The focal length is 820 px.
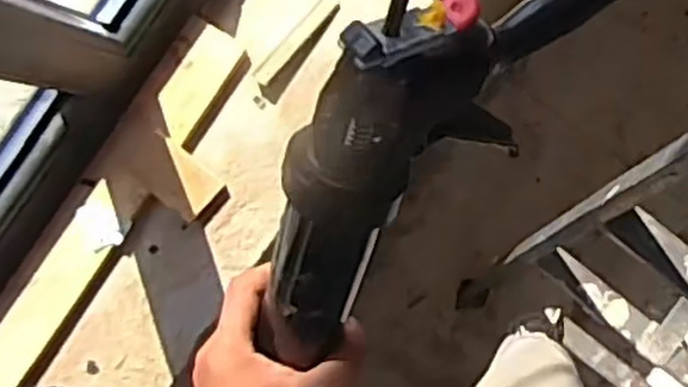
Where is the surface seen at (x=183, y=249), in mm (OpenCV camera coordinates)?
(-178, 63, 994)

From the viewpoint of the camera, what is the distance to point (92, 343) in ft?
3.31

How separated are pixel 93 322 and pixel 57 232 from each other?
0.11 meters

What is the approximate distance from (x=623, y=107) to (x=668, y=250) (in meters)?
0.92

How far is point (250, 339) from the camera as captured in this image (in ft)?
1.66

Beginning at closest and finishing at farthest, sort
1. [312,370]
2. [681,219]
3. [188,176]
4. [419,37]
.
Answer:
[419,37] → [312,370] → [188,176] → [681,219]

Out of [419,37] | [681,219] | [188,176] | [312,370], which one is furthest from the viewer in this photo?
[681,219]

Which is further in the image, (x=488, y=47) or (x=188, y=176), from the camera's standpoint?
(x=188, y=176)

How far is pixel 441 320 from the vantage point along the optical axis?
166.1 cm

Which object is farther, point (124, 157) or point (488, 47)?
point (124, 157)

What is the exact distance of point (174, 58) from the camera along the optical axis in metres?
0.97

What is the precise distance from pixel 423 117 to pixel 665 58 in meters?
1.37

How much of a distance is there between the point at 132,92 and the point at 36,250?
0.675 ft

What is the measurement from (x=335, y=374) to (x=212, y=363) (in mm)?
72

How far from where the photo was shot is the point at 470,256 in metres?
1.65

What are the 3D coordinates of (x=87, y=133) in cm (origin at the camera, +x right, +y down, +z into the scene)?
(-27.3, -6.7, 96.1)

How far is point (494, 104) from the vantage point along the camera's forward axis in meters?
1.59

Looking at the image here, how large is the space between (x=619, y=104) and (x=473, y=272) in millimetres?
462

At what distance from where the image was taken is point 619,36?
62.95 inches

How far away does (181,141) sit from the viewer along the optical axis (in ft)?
3.17

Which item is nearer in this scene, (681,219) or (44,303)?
(44,303)

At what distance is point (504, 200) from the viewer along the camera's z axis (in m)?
1.66

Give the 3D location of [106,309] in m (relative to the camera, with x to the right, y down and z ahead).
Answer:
(-0.262, 0.130, 1.002)
